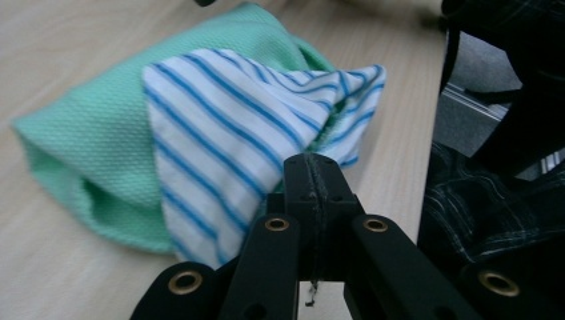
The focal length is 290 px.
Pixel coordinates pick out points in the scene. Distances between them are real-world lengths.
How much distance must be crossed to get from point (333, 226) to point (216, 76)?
89mm

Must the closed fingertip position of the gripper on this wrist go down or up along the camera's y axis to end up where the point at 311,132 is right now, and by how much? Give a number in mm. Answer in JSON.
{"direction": "up", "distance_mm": 20}

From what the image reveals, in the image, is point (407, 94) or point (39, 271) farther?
point (407, 94)

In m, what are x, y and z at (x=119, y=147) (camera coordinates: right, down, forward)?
(-0.071, -0.006, 0.125)

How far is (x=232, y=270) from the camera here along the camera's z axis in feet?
0.214

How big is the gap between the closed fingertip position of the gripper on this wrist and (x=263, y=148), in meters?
0.022

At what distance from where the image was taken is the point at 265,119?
127 millimetres

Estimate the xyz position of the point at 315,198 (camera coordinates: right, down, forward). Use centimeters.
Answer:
(0.9, 1.0, 8.0)

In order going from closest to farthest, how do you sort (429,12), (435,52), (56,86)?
1. (56,86)
2. (435,52)
3. (429,12)

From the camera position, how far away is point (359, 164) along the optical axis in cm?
18.4

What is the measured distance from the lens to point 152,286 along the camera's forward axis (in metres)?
0.056

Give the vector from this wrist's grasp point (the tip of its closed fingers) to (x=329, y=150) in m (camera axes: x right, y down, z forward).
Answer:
(0.015, -0.013, 0.040)

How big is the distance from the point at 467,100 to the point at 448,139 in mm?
256

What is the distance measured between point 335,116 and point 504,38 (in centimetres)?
23.0

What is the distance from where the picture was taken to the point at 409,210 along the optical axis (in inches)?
6.95

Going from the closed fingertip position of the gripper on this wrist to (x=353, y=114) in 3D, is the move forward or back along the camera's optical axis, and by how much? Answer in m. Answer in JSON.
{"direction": "forward", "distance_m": 0.054}

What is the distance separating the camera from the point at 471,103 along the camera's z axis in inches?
47.25

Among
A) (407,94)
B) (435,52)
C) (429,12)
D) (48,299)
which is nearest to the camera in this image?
(48,299)

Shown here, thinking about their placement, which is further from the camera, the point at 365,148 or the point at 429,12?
the point at 429,12

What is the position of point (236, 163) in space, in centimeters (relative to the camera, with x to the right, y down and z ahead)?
(-2.0, 0.1, 12.5)

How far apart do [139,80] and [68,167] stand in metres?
0.049

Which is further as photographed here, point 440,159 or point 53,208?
point 440,159

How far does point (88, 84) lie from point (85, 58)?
0.069 meters

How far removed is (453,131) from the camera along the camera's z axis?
1106 millimetres

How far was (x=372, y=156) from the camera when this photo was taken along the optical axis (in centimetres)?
18.9

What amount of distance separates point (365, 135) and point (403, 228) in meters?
0.065

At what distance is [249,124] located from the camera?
0.124m
